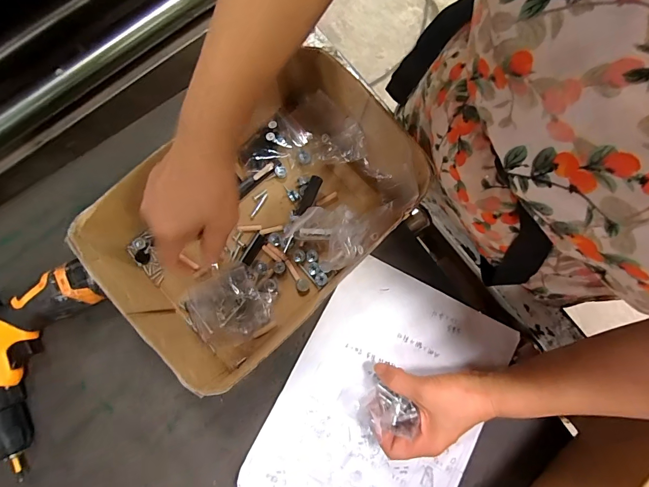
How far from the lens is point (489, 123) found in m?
0.233

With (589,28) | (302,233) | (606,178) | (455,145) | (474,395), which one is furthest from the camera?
(302,233)

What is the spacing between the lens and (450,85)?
302 mm

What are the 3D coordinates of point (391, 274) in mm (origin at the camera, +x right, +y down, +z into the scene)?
(79, 36, 426)

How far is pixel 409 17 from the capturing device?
1469 millimetres

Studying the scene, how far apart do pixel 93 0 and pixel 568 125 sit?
2.163ft

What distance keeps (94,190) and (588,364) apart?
54.7cm

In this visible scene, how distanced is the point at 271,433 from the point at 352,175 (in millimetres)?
309

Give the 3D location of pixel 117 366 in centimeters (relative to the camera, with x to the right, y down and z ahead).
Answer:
(-23.9, 14.2, 41.6)

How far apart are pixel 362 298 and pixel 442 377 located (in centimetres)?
12.0

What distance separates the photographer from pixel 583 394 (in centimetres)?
31.2

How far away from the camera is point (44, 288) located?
376mm

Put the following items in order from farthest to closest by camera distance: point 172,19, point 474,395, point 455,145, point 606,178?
point 172,19 → point 474,395 → point 455,145 → point 606,178

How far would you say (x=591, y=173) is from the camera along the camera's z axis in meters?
0.188

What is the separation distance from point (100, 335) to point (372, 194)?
36.2 centimetres

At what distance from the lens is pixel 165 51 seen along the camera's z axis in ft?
1.792

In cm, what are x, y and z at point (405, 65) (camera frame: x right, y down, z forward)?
(9.1, -19.9, 40.4)

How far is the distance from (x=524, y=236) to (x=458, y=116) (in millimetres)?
112

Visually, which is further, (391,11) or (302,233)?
(391,11)

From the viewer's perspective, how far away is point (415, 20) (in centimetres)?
147.9

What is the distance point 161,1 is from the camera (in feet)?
1.656

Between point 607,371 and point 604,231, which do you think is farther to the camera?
point 607,371

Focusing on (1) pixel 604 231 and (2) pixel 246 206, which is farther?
(2) pixel 246 206
